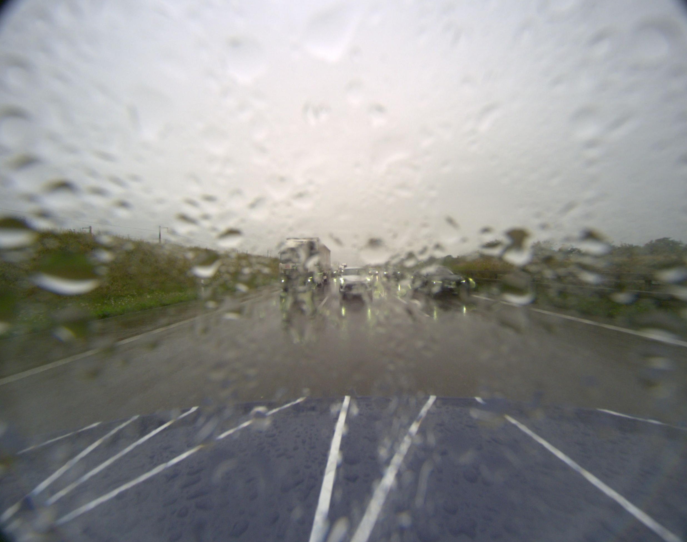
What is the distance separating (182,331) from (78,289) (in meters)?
9.39

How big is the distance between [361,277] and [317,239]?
22.7 feet

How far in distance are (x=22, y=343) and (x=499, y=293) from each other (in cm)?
1667

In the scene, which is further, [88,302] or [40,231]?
[40,231]

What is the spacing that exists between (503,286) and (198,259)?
86.3 ft

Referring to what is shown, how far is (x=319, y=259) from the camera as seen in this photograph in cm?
2053

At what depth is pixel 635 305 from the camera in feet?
20.2

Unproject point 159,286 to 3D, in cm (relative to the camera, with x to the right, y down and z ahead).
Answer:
(-1198, 101, 1676)

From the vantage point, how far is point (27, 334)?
23.8 ft

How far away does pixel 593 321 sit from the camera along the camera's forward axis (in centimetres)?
691

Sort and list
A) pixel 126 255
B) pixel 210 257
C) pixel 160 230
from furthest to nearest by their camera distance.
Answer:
pixel 160 230 → pixel 210 257 → pixel 126 255

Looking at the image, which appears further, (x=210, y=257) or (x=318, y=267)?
(x=210, y=257)

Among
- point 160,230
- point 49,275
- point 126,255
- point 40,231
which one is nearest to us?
point 49,275

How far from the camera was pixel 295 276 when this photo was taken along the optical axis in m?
17.5

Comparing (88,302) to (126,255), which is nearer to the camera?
(88,302)

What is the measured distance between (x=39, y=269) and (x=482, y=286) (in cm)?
2174

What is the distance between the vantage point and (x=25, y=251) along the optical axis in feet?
41.3

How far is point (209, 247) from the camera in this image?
108 ft

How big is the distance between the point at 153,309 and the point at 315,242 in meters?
11.0

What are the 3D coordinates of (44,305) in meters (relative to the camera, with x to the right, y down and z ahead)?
(-11.95, 1.36, 10.37)

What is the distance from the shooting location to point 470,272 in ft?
50.6

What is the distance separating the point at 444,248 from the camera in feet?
40.9

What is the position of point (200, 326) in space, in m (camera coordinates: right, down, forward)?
(-4.38, 1.71, 7.88)
